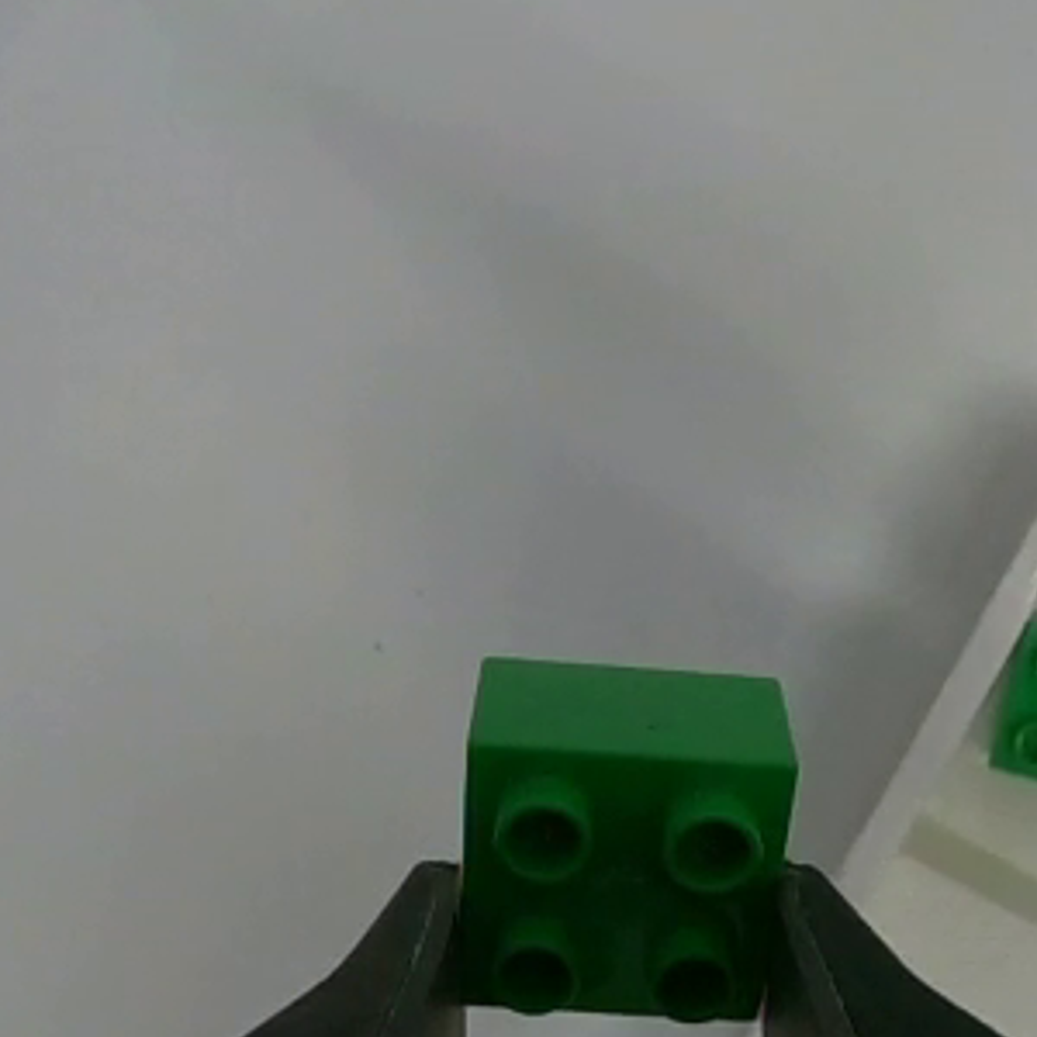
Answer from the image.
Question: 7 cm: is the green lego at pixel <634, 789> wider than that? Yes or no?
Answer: no

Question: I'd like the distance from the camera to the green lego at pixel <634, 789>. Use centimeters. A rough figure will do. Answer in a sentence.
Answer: The green lego at pixel <634, 789> lies at roughly 13 cm from the camera.

